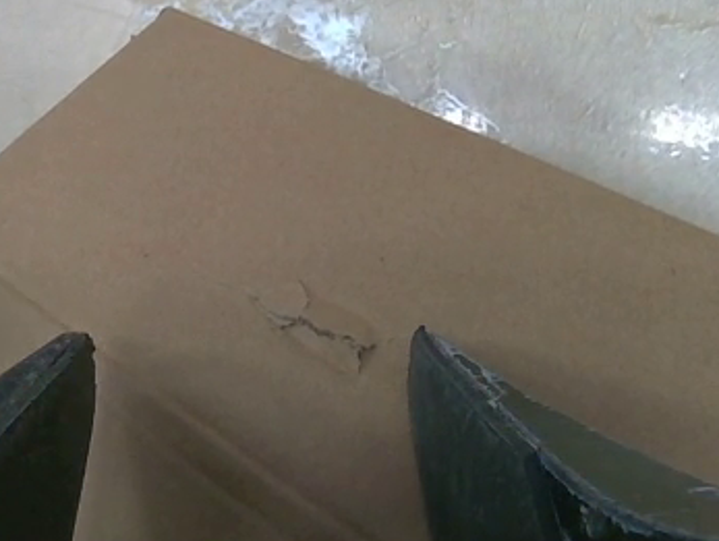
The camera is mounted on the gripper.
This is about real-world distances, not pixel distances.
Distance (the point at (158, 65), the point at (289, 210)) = 6.3 cm.
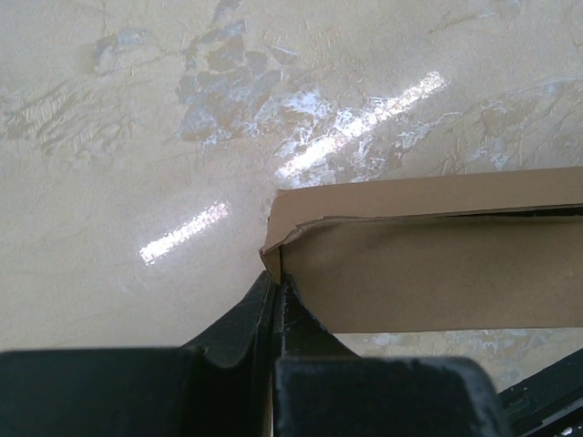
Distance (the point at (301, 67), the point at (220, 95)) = 5.9 cm.
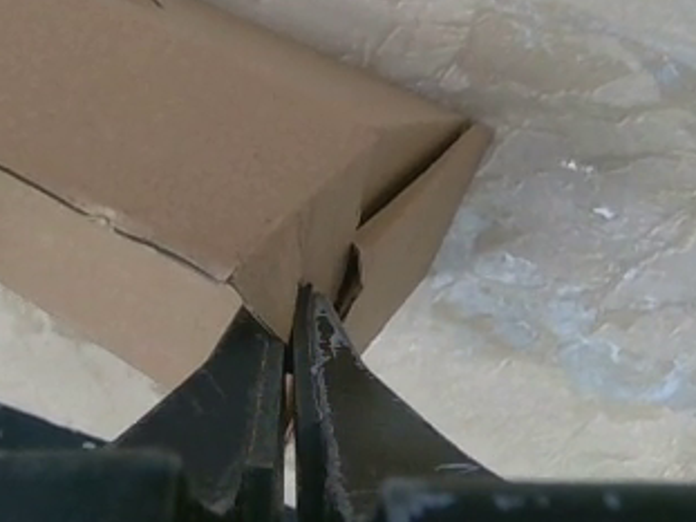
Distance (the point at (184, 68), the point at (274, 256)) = 4.0 cm.
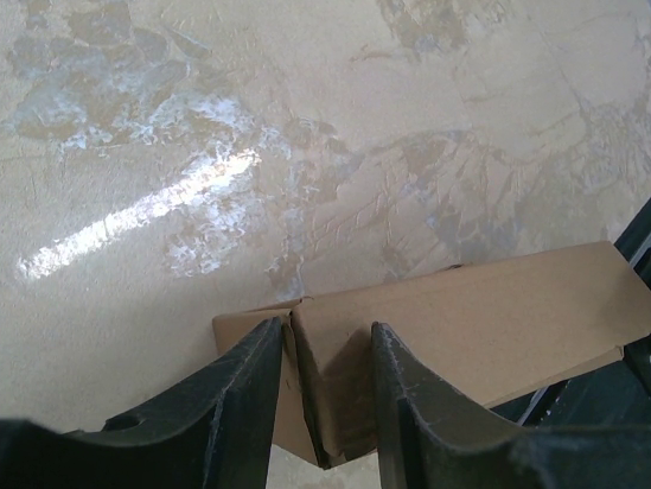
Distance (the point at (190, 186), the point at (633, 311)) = 21.6 cm.
